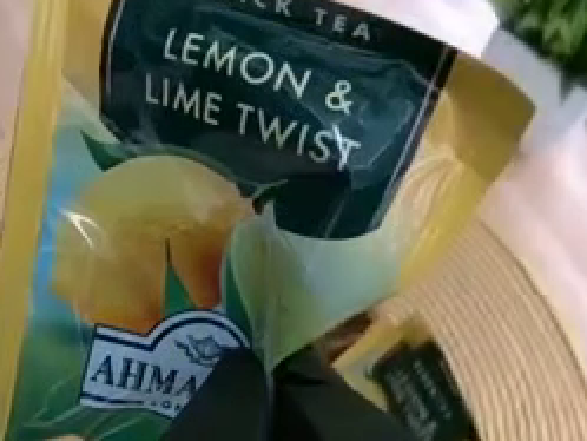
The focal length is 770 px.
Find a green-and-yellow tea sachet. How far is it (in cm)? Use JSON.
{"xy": [267, 140], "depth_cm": 10.0}
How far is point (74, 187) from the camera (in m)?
0.106
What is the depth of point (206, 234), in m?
0.104
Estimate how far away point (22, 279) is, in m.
0.110
